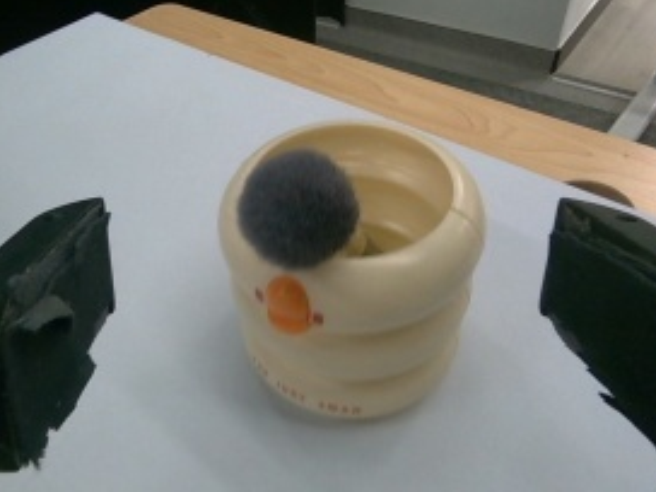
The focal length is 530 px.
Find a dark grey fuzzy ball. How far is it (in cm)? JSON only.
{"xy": [297, 203], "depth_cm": 14.7}
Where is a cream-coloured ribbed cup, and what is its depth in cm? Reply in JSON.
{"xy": [353, 319], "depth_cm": 17.7}
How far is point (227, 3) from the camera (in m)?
1.56
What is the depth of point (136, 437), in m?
0.24
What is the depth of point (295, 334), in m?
0.18
